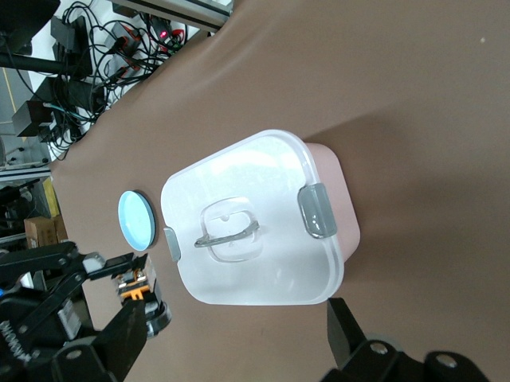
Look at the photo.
Q: hand lined up w/ the switch @ (136, 286) to within 0.05 m?
A: No
B: Yes
A: A
Q: In gripper-forward terms, how far away is the switch @ (136, 286) from the tips?
A: 0.163 m
B: 0.488 m
C: 0.095 m
D: 0.282 m
A: C
